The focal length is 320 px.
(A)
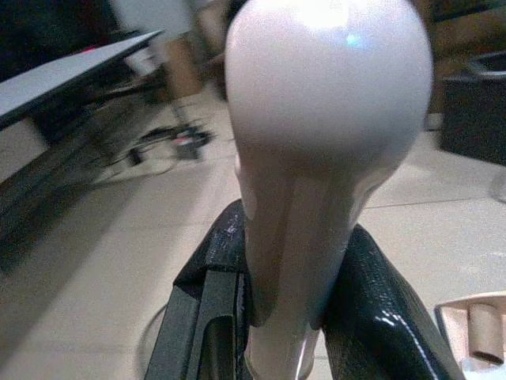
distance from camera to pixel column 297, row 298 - 2.6 in
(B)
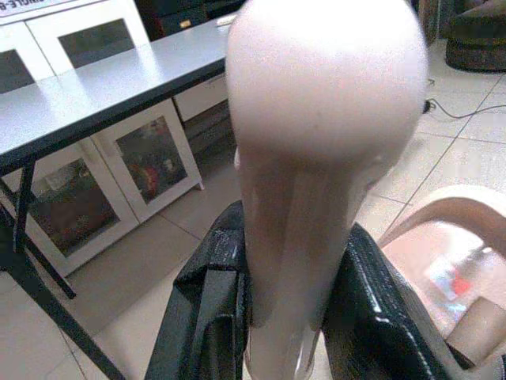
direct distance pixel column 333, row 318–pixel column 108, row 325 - 41.4 in
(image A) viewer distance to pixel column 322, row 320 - 2.9 in
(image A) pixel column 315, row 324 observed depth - 2.9 in
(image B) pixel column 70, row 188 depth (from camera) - 42.3 in
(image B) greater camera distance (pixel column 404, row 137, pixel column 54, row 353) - Pixel column 54, row 353
